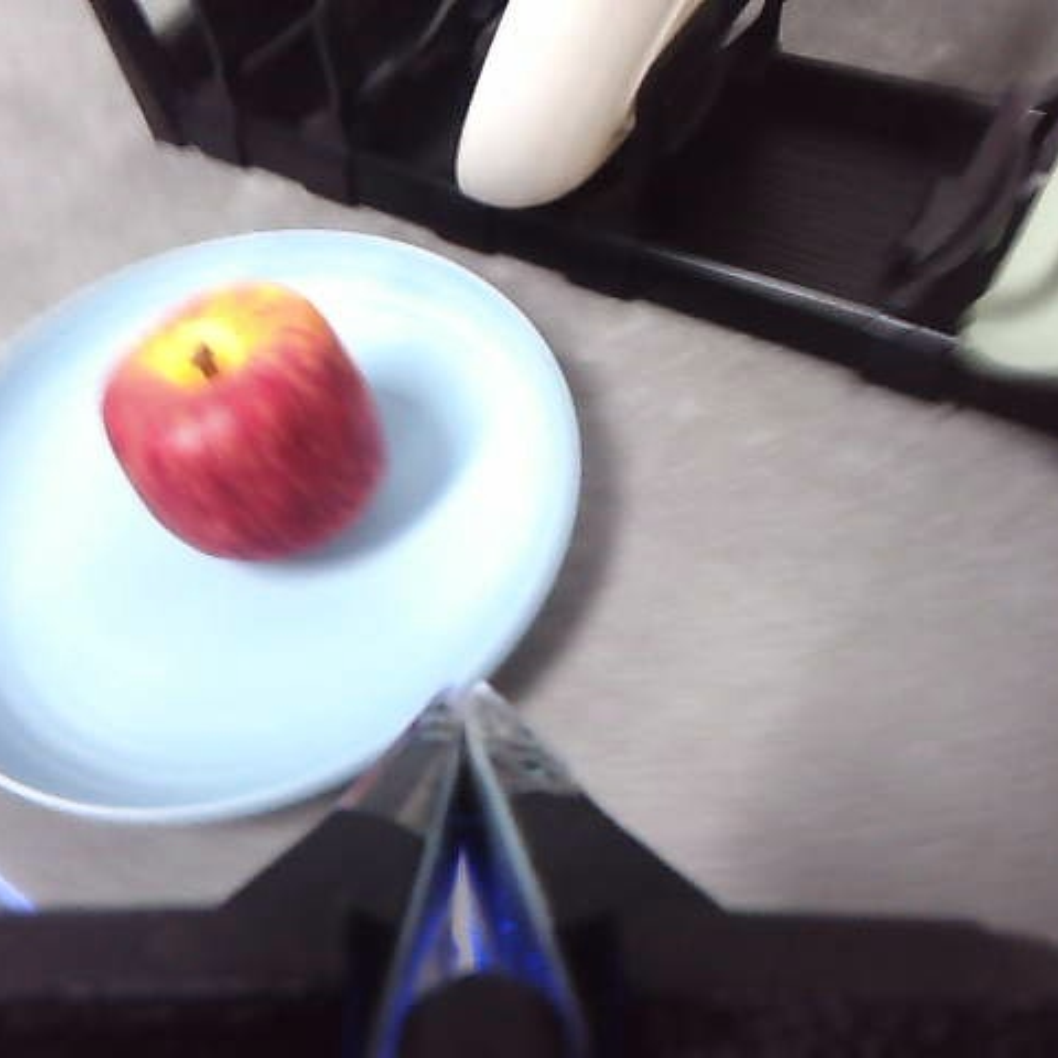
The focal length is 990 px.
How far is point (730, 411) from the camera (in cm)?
30.2
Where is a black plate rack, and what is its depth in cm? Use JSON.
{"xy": [779, 212], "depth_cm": 33.6}
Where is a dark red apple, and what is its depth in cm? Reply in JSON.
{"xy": [243, 417], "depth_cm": 24.0}
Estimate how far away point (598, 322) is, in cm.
32.9
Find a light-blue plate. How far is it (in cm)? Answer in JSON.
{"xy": [29, 662], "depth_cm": 28.1}
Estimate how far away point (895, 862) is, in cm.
22.9
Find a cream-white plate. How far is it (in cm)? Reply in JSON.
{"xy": [569, 100], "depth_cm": 24.1}
